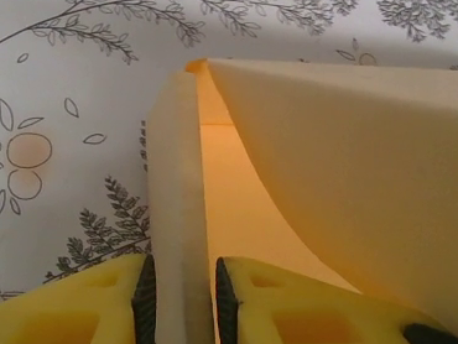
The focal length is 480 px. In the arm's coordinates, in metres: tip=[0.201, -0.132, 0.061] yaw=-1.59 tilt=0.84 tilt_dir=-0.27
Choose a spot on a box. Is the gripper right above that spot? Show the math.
Box: at (399, 175)
Spot straight below the gripper: (189, 277)
Offset right in the picture ~ 0.021 m
Offset up in the picture ~ 0.013 m
Picture right, in the arm's axes = (cos(yaw), sin(yaw)) = (cos(-1.59), sin(-1.59)) = (-0.019, -1.000)
Picture up, in the arm's axes = (-sin(yaw), cos(yaw)) = (1.000, -0.019)
Move = offset right * picture right + offset up * picture up = 0.021 * (-0.019, -1.000) + 0.013 * (1.000, -0.019) = (0.013, -0.021) m
Target = tip + move = (0.201, -0.132) + (0.013, -0.021) = (0.214, -0.153) m
Distance to move = sqrt(0.013**2 + (-0.021)**2) = 0.025 m
Lined up (within 0.02 m)? 0.025 >= 0.02, so no
